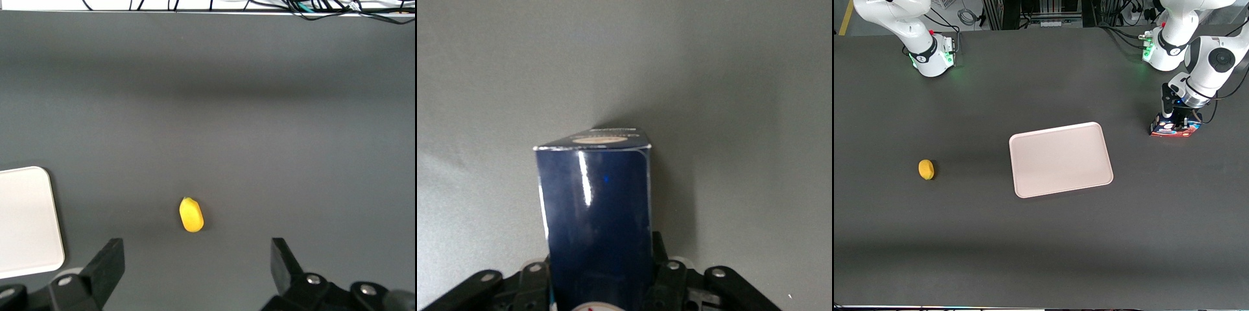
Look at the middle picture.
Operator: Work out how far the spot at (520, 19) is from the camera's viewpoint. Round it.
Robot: 20 cm
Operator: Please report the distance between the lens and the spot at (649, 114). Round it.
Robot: 20 cm
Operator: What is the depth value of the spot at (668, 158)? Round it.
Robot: 21 cm
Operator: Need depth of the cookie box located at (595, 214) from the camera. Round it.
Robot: 10 cm
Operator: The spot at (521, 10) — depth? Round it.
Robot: 20 cm
